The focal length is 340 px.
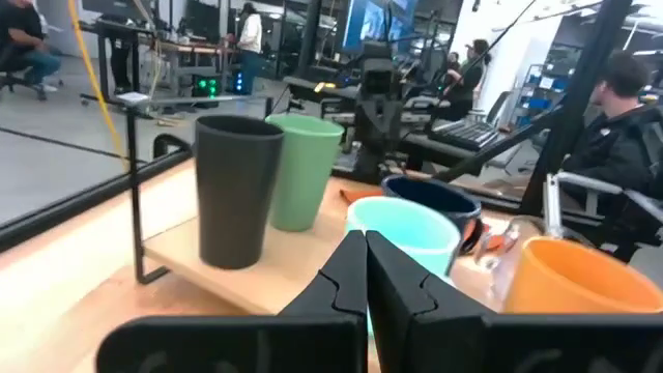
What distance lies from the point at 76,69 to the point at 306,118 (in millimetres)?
5466

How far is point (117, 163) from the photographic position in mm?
2714

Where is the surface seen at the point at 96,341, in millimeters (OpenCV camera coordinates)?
(-186, 119, 261)

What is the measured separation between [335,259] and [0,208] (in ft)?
8.578

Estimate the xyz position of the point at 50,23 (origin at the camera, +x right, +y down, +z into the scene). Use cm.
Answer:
(-352.1, -206.3, 412.2)

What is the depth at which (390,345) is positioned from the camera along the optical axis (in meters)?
0.075

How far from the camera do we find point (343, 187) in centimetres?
68.7

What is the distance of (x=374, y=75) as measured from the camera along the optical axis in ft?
1.706

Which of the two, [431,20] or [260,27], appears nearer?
[431,20]

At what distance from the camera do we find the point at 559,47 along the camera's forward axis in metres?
4.113

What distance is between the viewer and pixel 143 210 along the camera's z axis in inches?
17.93

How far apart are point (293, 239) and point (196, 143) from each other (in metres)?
0.162

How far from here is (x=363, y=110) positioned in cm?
51.5

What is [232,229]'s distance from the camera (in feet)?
0.964

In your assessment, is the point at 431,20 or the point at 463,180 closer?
the point at 463,180

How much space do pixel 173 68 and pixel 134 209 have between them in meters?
4.690

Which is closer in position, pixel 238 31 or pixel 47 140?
pixel 47 140

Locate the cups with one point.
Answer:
[402, 226]
